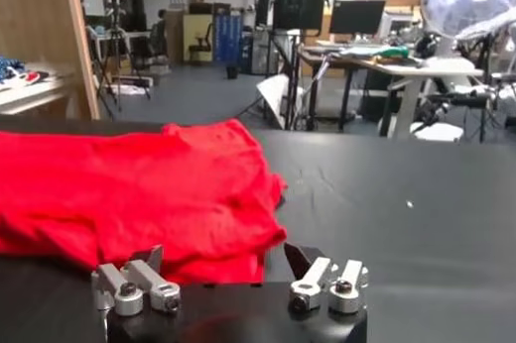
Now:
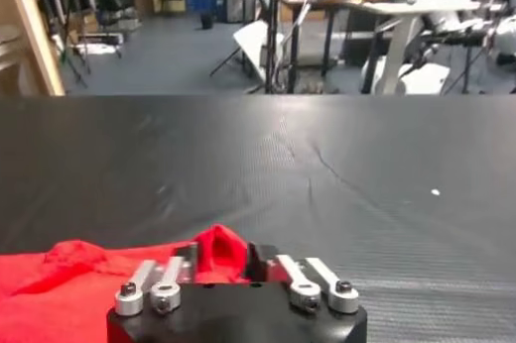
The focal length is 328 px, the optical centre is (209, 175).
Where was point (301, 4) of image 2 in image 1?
[320, 62]
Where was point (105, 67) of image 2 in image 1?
[135, 107]
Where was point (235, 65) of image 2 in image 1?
[256, 113]
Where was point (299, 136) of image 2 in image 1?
[309, 164]
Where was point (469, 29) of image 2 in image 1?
[474, 92]
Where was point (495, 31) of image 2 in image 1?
[497, 95]
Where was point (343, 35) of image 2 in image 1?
[361, 92]
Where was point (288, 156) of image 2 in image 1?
[297, 178]
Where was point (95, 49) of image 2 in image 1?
[127, 90]
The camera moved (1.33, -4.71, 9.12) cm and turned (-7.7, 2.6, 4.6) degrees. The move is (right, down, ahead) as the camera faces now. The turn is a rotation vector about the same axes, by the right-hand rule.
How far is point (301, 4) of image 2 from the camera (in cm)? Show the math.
Same point in image 1: (320, 62)
Lens distortion: small
With the camera's turn undone = (320, 62) rotated by (7.7, -2.6, -4.6) degrees = (298, 3)
Disparity in x = 298 - 301 = -3 px, too small to triangulate
Estimated depth ≈ 180.9 cm
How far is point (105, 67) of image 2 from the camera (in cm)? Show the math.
Same point in image 1: (135, 107)
Lens distortion: small
With the camera's turn undone = (135, 107) rotated by (7.7, -2.6, -4.6) degrees = (109, 66)
Disparity in x = 109 - 105 = 4 px, too small to triangulate
Estimated depth ≈ 360.6 cm
